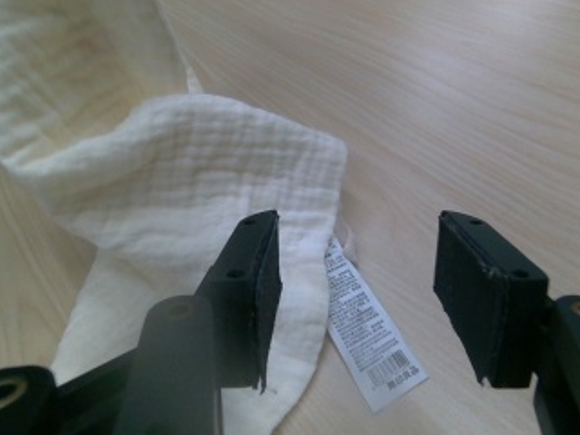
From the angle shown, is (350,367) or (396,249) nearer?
(350,367)

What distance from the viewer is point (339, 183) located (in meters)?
0.22

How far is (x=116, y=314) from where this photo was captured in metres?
0.21

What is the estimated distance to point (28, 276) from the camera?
24.0cm

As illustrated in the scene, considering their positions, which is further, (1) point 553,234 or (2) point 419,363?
(1) point 553,234

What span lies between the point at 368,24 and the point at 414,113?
0.13 meters

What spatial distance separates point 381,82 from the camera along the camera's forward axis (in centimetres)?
29.0

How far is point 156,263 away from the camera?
21.0 cm

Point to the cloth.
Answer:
(165, 171)

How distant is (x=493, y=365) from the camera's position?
69mm

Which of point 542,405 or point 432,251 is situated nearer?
point 542,405

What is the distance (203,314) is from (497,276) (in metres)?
0.05

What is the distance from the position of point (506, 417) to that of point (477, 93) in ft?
0.68

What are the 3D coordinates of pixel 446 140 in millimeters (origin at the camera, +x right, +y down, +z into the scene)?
(99, -49, 242)

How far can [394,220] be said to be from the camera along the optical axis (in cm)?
21.3

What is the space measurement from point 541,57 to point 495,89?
2.10 inches

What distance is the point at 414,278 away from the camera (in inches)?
7.48

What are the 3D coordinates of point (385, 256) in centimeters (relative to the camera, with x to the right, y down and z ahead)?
(4.9, 2.0, 20.1)
